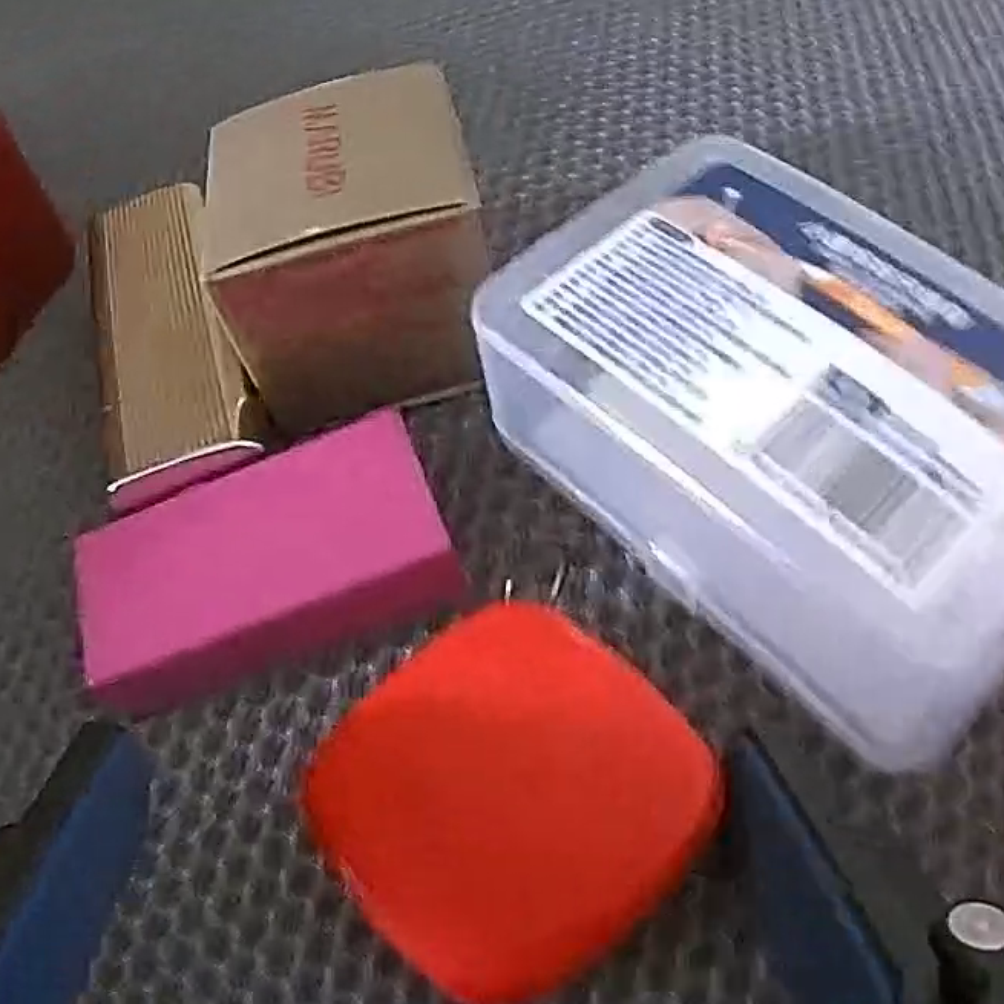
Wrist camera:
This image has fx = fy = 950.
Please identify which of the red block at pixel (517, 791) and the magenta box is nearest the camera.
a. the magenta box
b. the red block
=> b
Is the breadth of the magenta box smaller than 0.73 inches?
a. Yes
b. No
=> b
